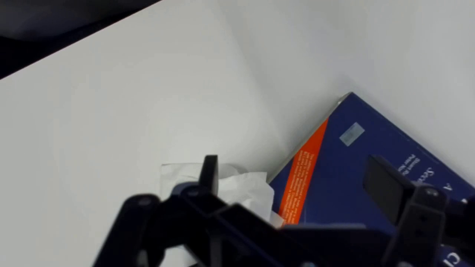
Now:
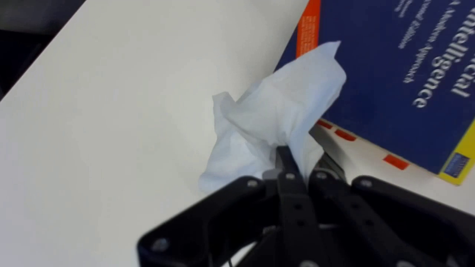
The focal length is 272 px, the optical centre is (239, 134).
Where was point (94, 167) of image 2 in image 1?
[20, 227]
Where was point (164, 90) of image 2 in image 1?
[132, 166]
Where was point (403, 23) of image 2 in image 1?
hidden
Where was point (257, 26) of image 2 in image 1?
[251, 135]
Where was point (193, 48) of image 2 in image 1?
[177, 134]
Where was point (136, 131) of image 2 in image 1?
[86, 201]
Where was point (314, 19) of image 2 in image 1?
[312, 156]
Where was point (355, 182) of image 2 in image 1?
on the gripper
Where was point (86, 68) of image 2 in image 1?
[50, 114]
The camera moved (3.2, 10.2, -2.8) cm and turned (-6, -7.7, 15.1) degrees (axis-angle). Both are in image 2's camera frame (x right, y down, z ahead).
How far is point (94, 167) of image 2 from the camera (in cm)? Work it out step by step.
Same point in image 1: (20, 227)
Lens distortion: small
Without the rotation = (20, 227) rotated by (6, 7.7, -15.1) degrees = (104, 233)
Shift in y = 233 − 167 = 66 px
Pixels from centre = 233 − 134 = 99 px
Depth = (focal length × move down − pixels from centre × move ahead) ÷ shift = (272 × 10.2 − 99 × (-2.8)) ÷ 66 = (2774.4 − (-277.2)) ÷ 66 = 3051.6 ÷ 66 = 46.2 cm
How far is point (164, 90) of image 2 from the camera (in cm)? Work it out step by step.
Same point in image 1: (132, 166)
Lens distortion: small
Without the rotation = (132, 166) rotated by (6, 7.7, -15.1) degrees = (181, 158)
Shift in y = 158 − 90 = 68 px
Pixels from centre = 158 − 134 = 24 px
Depth = (focal length × move down − pixels from centre × move ahead) ÷ shift = (272 × 10.2 − 24 × (-2.8)) ÷ 68 = (2774.4 − (-67.2)) ÷ 68 = 2841.6 ÷ 68 = 41.8 cm
